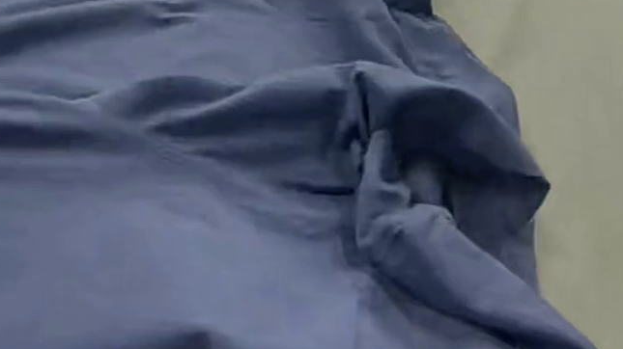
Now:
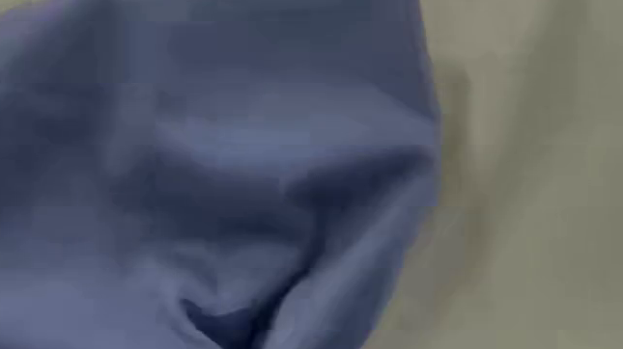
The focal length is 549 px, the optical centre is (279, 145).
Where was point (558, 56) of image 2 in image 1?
[517, 42]
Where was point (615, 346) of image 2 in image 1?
[552, 128]
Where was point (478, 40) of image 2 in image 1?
[479, 33]
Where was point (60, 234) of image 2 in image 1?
[331, 62]
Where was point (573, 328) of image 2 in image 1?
[531, 119]
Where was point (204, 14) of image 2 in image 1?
out of view
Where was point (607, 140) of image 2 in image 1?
[541, 70]
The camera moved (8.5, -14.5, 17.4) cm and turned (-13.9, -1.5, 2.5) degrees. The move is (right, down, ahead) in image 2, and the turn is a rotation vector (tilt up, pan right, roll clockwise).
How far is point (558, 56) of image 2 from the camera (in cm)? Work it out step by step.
Match in image 1: (517, 42)
Lens distortion: too large to triangulate
Depth: about 17.9 cm
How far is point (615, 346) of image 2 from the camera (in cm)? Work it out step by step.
Match in image 1: (552, 128)
Lens distortion: too large to triangulate
Depth: about 12.1 cm
